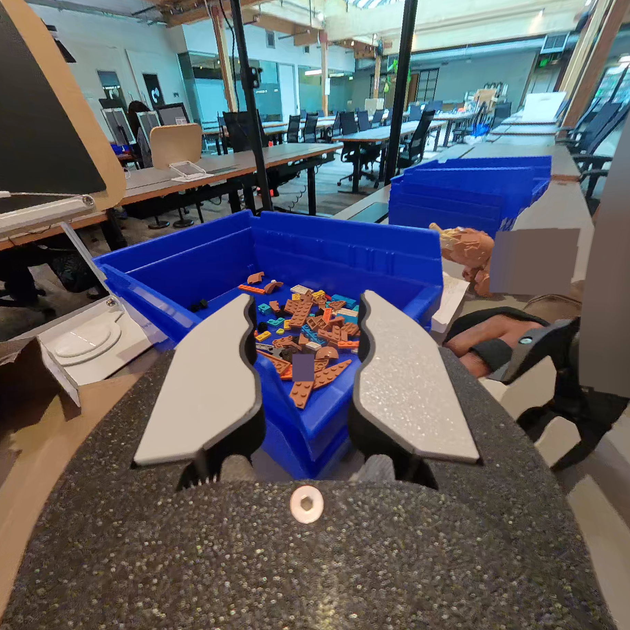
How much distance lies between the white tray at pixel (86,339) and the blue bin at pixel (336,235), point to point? approx 35.5 centimeters
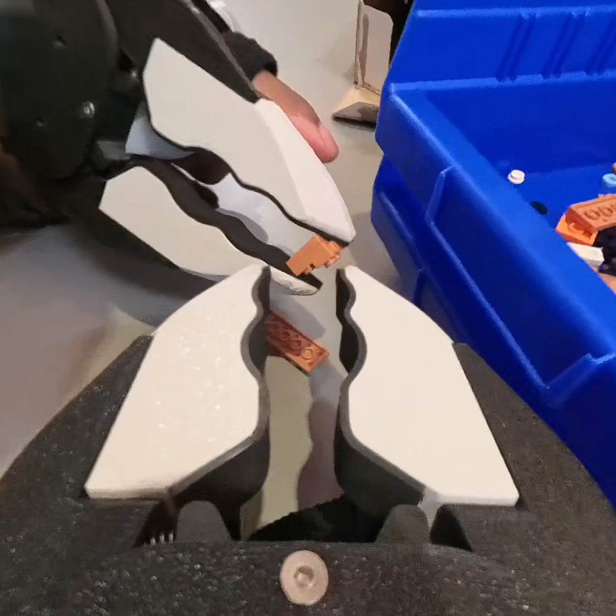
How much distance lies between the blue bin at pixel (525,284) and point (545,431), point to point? approx 4.9 centimeters
